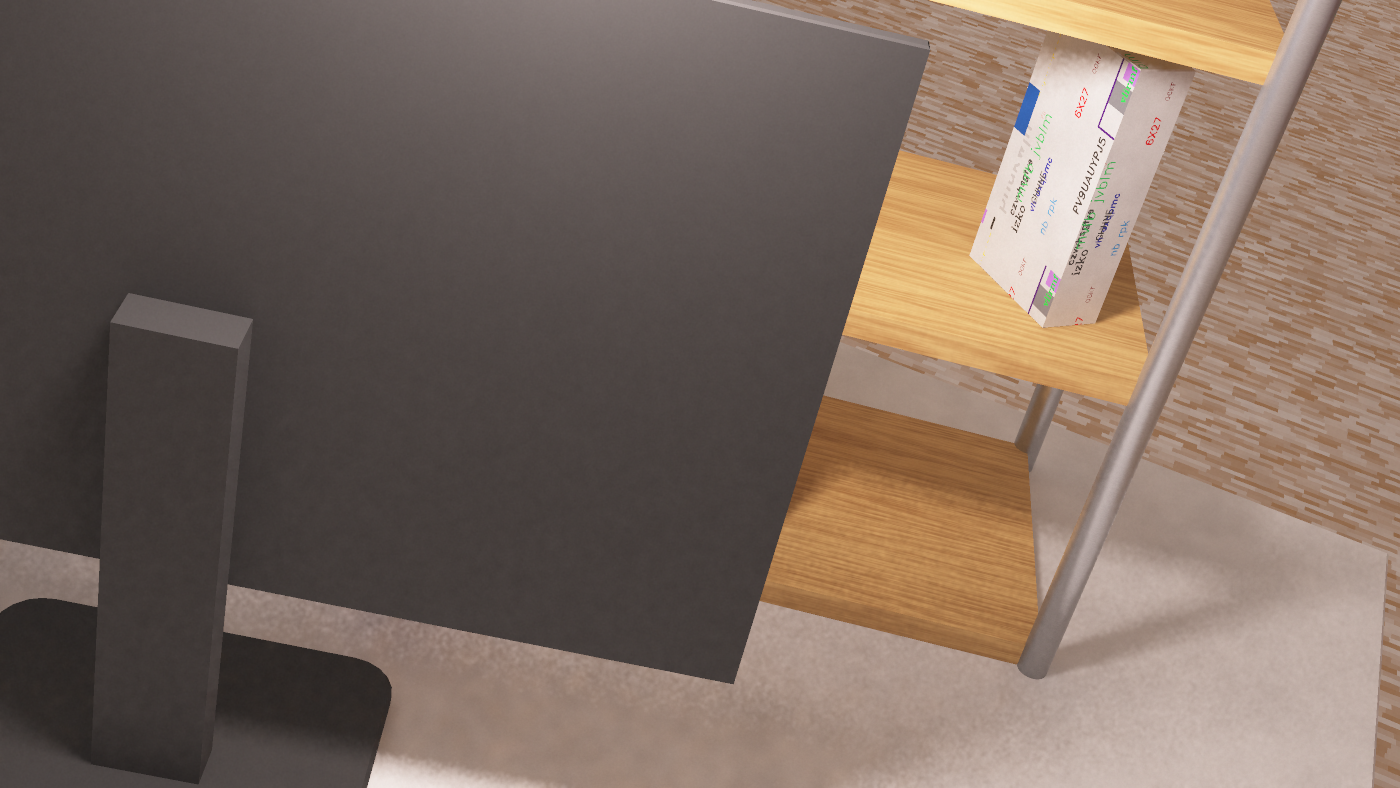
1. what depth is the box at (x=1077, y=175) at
102.7 cm or so.
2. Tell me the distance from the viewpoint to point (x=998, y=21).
Around 390.8 cm.
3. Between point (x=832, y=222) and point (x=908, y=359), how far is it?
It's about 190.4 cm.
